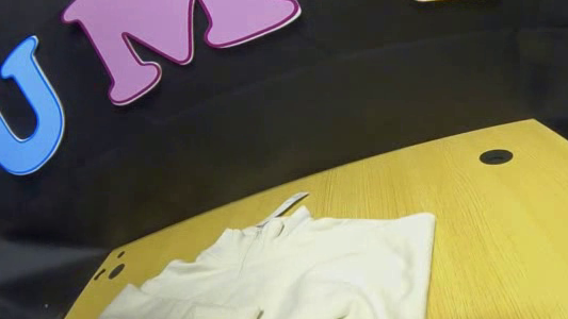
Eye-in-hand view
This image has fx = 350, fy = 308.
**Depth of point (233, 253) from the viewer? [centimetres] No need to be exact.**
About 52 cm.

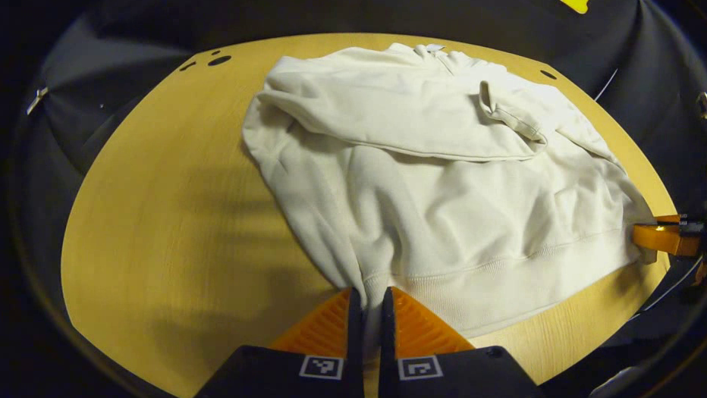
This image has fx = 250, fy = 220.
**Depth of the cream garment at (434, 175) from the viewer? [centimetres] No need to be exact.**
About 19 cm.

